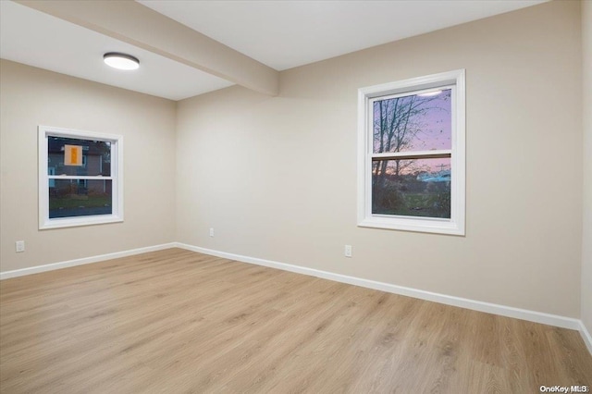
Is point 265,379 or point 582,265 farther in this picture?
point 582,265

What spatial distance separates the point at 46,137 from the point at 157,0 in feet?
9.29

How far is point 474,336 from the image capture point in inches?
88.4

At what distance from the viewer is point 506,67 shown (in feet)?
8.43

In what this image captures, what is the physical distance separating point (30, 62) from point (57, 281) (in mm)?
2740

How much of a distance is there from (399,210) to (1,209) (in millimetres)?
4807

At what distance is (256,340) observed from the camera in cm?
218

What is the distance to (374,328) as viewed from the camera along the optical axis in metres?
2.37

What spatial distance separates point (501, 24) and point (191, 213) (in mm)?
4896

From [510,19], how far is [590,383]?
2801 millimetres

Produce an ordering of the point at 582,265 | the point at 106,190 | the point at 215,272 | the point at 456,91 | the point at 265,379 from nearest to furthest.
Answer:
1. the point at 265,379
2. the point at 582,265
3. the point at 456,91
4. the point at 215,272
5. the point at 106,190

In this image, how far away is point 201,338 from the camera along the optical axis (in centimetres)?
221

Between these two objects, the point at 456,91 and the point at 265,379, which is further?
the point at 456,91

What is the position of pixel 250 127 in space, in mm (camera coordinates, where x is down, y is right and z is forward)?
(-1052, -690, 4355)

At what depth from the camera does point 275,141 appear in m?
4.08

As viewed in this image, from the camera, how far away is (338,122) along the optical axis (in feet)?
11.5

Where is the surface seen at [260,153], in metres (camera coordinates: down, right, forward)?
(-0.64, -0.52, 4.24)

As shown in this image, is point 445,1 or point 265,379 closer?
point 265,379

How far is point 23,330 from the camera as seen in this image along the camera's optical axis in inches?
90.9

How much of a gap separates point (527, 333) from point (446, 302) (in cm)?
67

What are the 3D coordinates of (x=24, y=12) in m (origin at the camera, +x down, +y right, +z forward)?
(-1.63, -2.39, 2.55)

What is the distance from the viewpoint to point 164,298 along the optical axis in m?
3.00

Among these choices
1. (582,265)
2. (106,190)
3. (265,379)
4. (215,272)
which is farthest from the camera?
(106,190)
